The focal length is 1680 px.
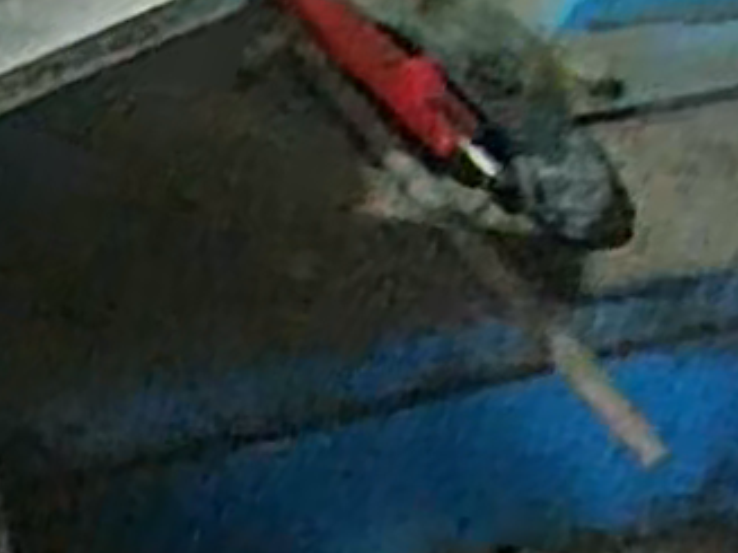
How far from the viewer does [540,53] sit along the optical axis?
710mm

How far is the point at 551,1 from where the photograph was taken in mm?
732

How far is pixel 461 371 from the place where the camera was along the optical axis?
0.640 meters

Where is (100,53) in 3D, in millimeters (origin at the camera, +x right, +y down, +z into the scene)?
(-72, -60, 451)

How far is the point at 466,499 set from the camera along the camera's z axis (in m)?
0.695

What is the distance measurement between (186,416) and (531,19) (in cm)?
24.0

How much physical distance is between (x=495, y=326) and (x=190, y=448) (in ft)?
0.403

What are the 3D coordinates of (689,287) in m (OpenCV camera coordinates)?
(0.124, 0.004, 0.660)

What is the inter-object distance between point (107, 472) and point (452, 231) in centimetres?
16.1

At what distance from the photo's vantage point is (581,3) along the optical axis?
73.5cm

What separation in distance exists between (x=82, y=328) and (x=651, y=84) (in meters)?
0.263

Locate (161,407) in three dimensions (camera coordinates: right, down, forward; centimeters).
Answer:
(-7.6, 4.8, 61.5)

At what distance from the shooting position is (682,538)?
776 mm

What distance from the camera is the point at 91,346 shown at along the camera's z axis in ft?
2.038

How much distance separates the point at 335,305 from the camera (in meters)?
0.637

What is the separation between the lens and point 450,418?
2.155 ft
